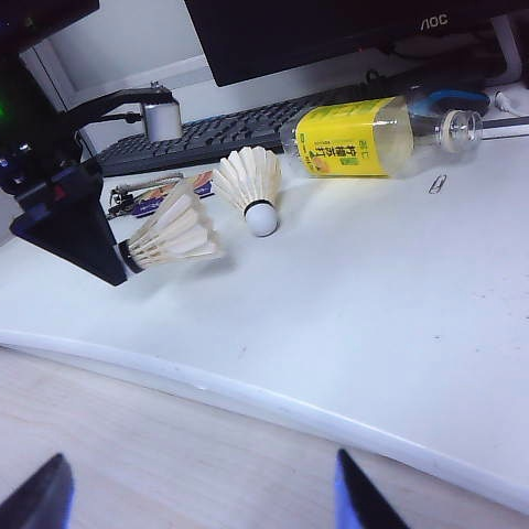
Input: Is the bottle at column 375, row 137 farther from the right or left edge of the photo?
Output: left
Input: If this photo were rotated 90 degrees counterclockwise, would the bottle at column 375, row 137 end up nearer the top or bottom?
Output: top
